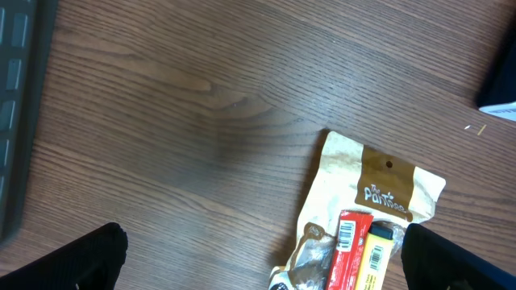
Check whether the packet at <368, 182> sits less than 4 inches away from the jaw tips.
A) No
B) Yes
A) No

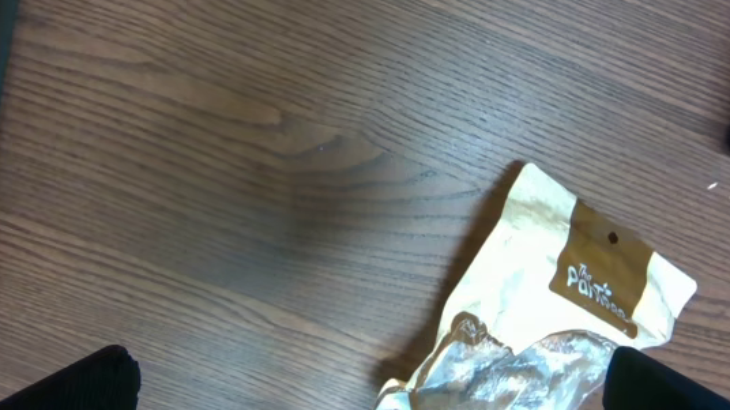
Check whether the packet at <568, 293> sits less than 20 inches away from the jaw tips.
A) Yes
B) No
A) Yes

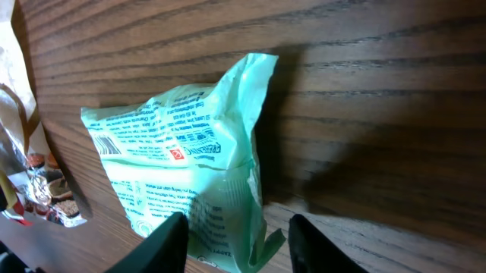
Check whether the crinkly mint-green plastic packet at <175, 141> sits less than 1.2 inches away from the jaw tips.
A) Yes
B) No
B) No

